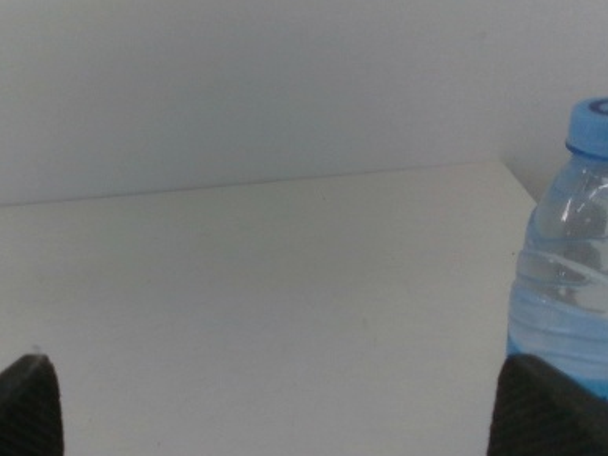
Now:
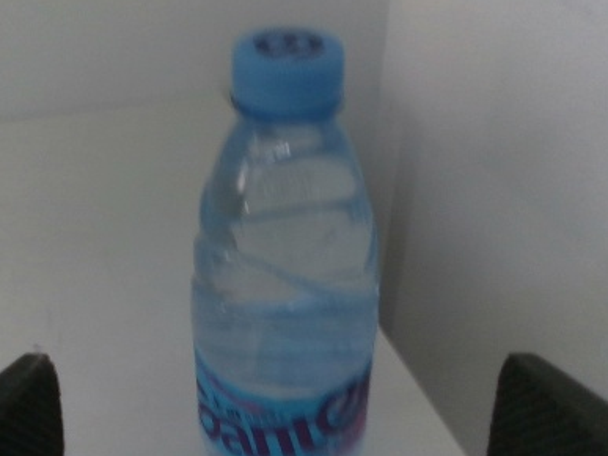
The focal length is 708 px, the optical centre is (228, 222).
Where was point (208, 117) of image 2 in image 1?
[486, 177]
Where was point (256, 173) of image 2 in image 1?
[582, 204]
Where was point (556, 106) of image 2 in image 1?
out of view
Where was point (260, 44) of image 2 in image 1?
[593, 107]
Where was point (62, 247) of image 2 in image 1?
[365, 274]
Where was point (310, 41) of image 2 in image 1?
out of view
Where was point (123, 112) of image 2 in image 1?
[407, 170]
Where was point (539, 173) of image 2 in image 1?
out of view
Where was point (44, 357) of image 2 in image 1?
on the gripper
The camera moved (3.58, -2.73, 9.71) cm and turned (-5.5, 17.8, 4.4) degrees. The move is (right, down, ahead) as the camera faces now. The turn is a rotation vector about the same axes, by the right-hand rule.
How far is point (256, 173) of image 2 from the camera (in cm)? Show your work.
In image 1: (582, 204)
Lens distortion: small
Corrected for the turn = (582, 204) rotated by (5.5, -17.8, -4.4) degrees = (334, 123)
Disparity in x = 334 - 256 = 78 px
Pixels from centre = 334 - 228 = 106 px
Depth = (focal length * move right - pixels from centre * move ahead) / disparity = (708 * 3.58 - 106 * 9.71) / 78 = (2534.64 - 1029.26) / 78 = 1505.38 / 78 = 19.3 cm
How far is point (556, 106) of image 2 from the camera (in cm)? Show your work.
In image 1: out of view, so can't triangulate
Depth by eye ≈ 40.8 cm
